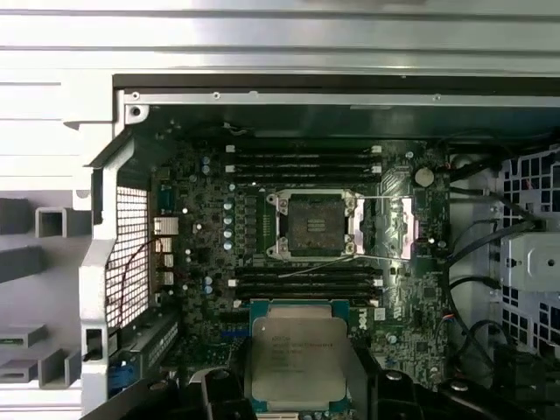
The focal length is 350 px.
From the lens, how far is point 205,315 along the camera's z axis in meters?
0.367

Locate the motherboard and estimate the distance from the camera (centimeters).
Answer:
(201, 227), 36.0 centimeters

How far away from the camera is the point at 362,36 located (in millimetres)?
384

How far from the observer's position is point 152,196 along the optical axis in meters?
0.337

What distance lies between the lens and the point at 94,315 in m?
0.214

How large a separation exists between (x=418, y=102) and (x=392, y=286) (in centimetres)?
21.5

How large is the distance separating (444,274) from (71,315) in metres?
0.403

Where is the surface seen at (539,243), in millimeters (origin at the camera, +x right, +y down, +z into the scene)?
(219, 24, 288)

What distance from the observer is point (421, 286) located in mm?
370

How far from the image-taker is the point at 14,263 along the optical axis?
34.0 cm

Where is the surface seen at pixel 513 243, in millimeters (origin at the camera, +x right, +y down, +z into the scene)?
(196, 24, 288)

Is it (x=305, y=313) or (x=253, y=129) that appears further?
(x=253, y=129)

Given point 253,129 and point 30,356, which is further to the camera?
point 30,356

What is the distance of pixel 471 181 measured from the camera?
0.387 m

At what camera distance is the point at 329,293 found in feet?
1.196

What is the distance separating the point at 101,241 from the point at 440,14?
1.373ft

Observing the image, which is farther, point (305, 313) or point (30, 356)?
point (30, 356)

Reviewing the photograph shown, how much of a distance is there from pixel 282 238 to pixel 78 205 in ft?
0.639
